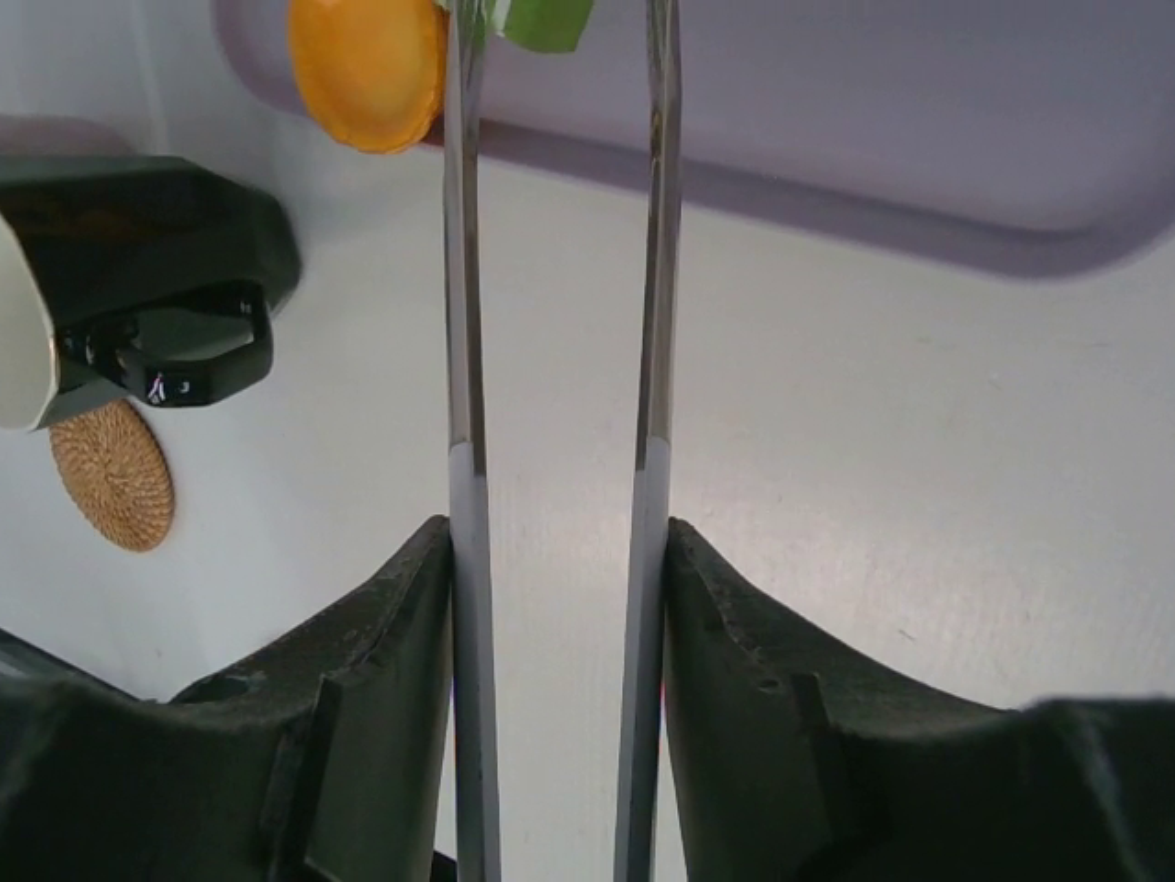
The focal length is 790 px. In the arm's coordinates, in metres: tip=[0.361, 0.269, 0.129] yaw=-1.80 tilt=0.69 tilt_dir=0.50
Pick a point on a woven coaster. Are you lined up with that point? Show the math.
Woven coaster: pixel (107, 451)
Where the gripper would land if lowered straight down: (744, 367)
Offset right in the image ~ -0.341 m
Offset up in the image ~ -0.096 m
Image right, in the arm's axes = (cos(yaw), sin(yaw)) = (cos(-1.80), sin(-1.80)) = (-0.227, -0.974)
Image up, in the arm's axes = (-sin(yaw), cos(yaw)) = (0.974, -0.227)
Move = offset right * image right + offset up * image up = -0.341 * (-0.227, -0.974) + (-0.096) * (0.974, -0.227) = (-0.016, 0.354) m
New position = tip + move = (0.361, 0.269) + (-0.016, 0.354) = (0.345, 0.623) m
Distance to move = sqrt((-0.016)**2 + 0.354**2) = 0.354 m
Lined up (within 0.02 m)? 0.354 >= 0.02, so no
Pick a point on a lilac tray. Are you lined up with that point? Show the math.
Lilac tray: pixel (999, 136)
Where the gripper would land if lowered straight down: (744, 367)
Offset right in the image ~ 0.059 m
Offset up in the image ~ 0.068 m
Image right, in the arm's axes = (cos(yaw), sin(yaw)) = (cos(-1.80), sin(-1.80)) = (-0.227, -0.974)
Image up, in the arm's axes = (-sin(yaw), cos(yaw)) = (0.974, -0.227)
Move = offset right * image right + offset up * image up = 0.059 * (-0.227, -0.974) + 0.068 * (0.974, -0.227) = (0.053, -0.073) m
New position = tip + move = (0.361, 0.269) + (0.053, -0.073) = (0.414, 0.196) m
Distance to move = sqrt(0.053**2 + (-0.073)**2) = 0.090 m
Lined up (within 0.02 m)? 0.090 >= 0.02, so no
